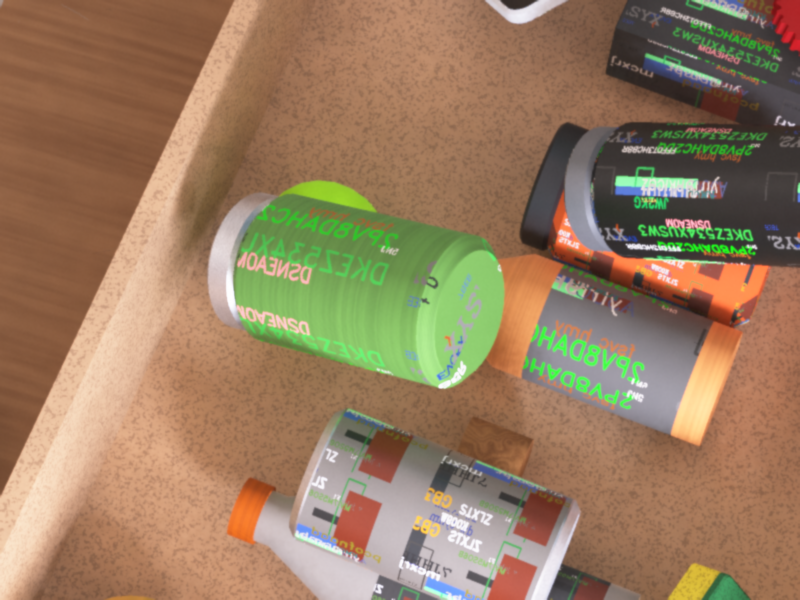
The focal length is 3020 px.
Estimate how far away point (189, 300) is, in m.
1.54
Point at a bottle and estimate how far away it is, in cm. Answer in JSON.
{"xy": [612, 346], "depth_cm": 146.7}
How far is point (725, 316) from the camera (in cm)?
149.2
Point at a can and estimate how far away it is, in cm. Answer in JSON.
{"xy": [429, 514], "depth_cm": 136.7}
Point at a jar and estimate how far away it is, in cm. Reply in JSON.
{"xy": [357, 287], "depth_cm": 137.8}
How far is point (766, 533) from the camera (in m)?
1.50
